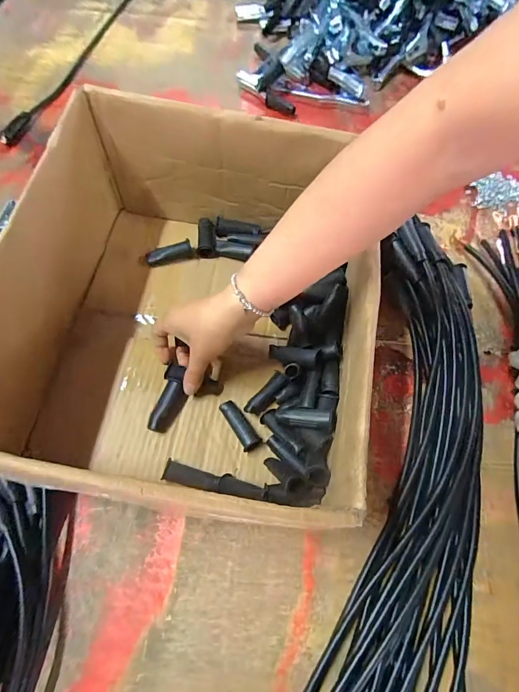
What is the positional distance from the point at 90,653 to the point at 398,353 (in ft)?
1.585

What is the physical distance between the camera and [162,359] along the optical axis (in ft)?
1.444

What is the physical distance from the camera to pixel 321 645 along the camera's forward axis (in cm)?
33.1

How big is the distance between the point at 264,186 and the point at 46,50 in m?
0.743

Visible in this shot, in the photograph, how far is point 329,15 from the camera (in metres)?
0.750

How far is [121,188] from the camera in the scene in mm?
534

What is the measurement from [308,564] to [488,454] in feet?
0.820

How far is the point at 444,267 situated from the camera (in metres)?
0.462

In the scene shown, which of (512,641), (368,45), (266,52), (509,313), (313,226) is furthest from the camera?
(266,52)

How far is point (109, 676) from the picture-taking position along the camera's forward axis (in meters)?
0.332

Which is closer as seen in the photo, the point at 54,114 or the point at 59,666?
the point at 59,666

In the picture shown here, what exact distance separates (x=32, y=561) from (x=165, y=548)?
131 millimetres

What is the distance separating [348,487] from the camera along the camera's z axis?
275 millimetres

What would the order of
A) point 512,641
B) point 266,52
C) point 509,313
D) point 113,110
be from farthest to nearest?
1. point 266,52
2. point 509,313
3. point 113,110
4. point 512,641

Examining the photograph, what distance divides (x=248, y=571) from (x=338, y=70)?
0.844m

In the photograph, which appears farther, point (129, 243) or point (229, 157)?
point (129, 243)

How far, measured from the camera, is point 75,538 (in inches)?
15.75

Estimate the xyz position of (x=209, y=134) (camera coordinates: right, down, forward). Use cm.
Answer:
(-5.3, -23.3, 45.1)

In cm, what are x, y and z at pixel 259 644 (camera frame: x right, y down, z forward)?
(0.1, 30.4, 33.8)

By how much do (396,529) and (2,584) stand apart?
0.402m

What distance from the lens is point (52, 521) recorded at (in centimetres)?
39.7

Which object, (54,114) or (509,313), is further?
(54,114)

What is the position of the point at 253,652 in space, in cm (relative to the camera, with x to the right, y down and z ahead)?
(-0.5, 31.0, 33.5)
